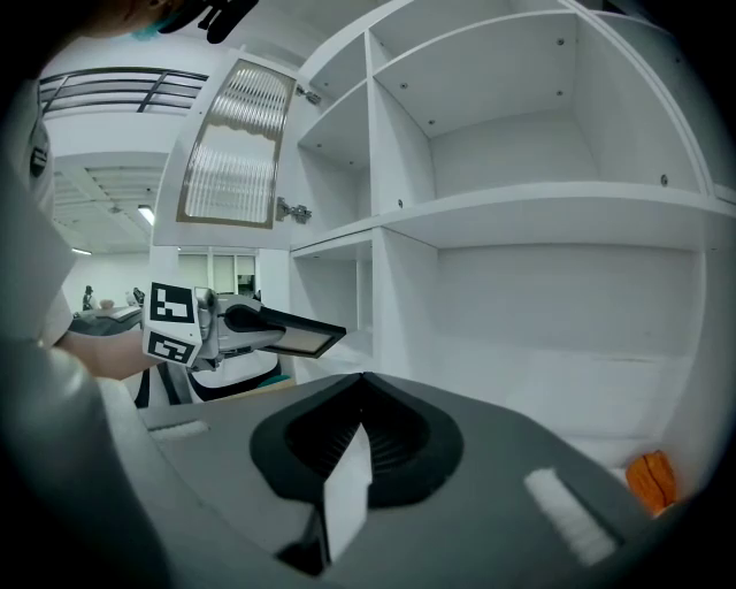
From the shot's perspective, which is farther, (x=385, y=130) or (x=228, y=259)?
(x=228, y=259)

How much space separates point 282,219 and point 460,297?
466mm

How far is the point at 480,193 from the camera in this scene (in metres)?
0.138

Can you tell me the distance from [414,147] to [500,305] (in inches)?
15.06

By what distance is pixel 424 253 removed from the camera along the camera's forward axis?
13.21 inches

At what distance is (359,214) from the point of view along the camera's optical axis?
0.559 meters

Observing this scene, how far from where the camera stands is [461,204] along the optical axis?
15.2cm

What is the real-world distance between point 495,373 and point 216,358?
1.685 feet

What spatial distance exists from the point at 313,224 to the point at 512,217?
17.48 inches

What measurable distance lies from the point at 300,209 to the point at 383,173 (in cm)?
27.4

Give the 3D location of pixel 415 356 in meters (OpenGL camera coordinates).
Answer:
(0.098, -0.125, -0.319)

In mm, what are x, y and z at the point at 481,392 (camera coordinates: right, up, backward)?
(281, -244, -341)

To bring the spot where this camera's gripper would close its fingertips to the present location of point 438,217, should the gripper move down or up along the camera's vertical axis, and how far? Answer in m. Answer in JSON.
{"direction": "up", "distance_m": 0.140}

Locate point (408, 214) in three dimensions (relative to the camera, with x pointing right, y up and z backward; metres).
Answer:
(0.052, 0.092, -0.195)

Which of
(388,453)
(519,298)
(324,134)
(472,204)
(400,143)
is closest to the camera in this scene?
(388,453)

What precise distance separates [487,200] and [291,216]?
0.422 metres

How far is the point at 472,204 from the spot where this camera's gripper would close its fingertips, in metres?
0.183

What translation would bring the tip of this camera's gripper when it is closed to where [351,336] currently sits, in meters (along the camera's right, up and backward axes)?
(-0.035, -0.085, -0.418)

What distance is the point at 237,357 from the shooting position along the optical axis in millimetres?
758

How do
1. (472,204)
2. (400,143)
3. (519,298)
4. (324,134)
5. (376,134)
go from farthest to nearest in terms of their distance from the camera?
(324,134) → (519,298) → (400,143) → (376,134) → (472,204)

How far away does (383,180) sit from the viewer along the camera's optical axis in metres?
0.231

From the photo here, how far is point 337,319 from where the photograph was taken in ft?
1.710

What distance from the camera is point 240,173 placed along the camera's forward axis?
0.306 m

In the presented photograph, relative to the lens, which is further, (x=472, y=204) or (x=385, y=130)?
(x=385, y=130)

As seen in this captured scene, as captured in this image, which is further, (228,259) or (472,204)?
(228,259)

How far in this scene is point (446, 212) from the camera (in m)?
0.168

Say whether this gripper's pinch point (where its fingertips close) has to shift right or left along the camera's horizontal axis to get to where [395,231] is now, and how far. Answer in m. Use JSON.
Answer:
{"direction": "right", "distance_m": 0.052}
